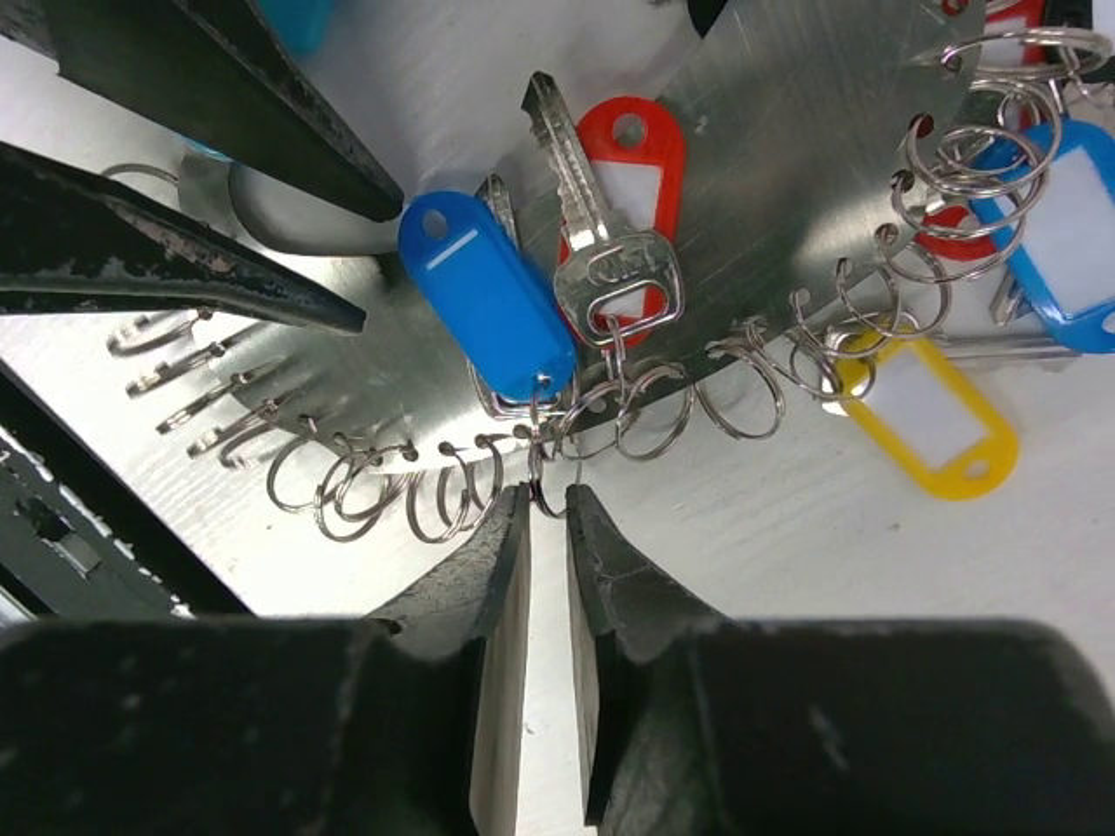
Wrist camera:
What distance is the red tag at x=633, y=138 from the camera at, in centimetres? 13 centimetres
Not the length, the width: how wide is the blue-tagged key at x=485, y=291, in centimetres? 2 centimetres
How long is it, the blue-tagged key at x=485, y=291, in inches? 2 inches
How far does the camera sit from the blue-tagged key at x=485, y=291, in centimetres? 14 centimetres
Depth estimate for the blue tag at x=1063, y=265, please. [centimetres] 13 centimetres
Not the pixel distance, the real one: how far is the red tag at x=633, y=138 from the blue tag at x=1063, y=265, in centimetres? 9 centimetres
